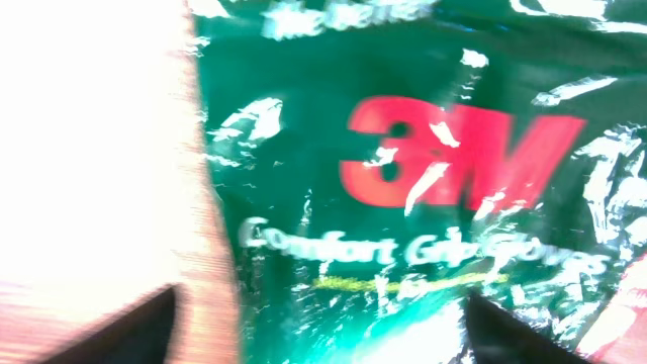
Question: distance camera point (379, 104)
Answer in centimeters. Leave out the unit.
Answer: 9.4

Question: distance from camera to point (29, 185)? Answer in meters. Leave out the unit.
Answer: 0.097

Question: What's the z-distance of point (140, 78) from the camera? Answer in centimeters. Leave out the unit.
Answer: 8.6

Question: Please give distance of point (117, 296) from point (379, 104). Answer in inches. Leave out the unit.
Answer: 4.5

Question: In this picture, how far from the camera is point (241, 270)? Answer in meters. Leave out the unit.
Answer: 0.116

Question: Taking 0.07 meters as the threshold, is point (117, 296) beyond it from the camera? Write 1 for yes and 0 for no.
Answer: 1

